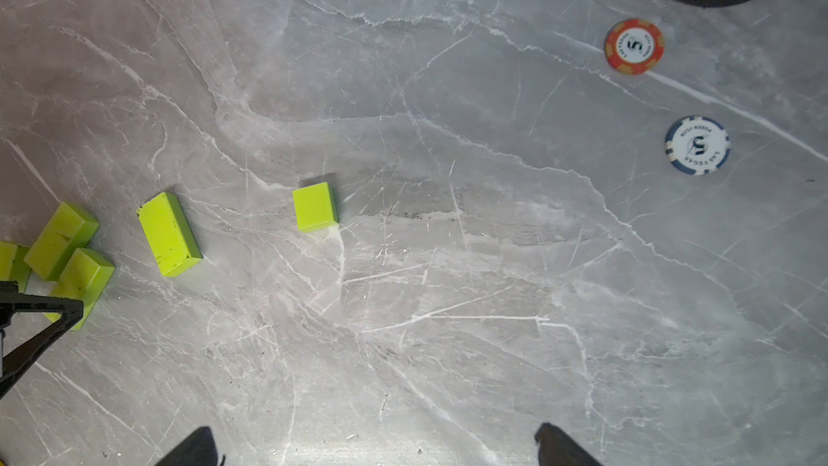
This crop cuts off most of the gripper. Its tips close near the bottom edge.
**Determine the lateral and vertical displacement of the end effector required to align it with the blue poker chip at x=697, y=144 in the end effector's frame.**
right: 23.2 centimeters, up: 5.3 centimeters

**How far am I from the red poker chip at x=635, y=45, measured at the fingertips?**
~32.4 centimeters

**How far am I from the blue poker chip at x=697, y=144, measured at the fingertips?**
~30.2 centimeters

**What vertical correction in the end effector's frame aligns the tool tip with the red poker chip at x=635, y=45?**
up: 11.4 centimeters

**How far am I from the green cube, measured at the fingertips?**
~19.0 centimeters

